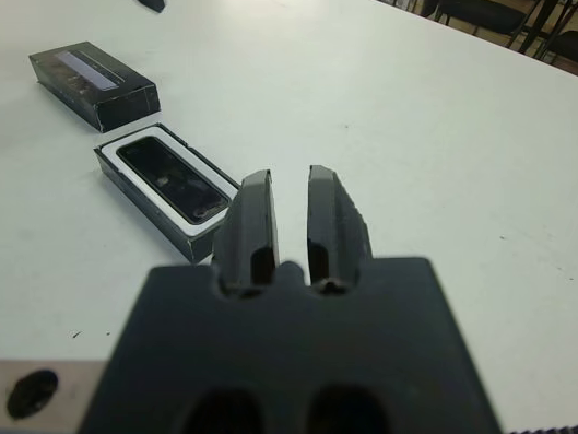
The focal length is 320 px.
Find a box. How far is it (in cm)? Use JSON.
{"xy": [153, 196], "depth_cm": 19.3}
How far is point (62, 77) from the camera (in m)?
0.264
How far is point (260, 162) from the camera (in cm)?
25.7
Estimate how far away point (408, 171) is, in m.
0.270
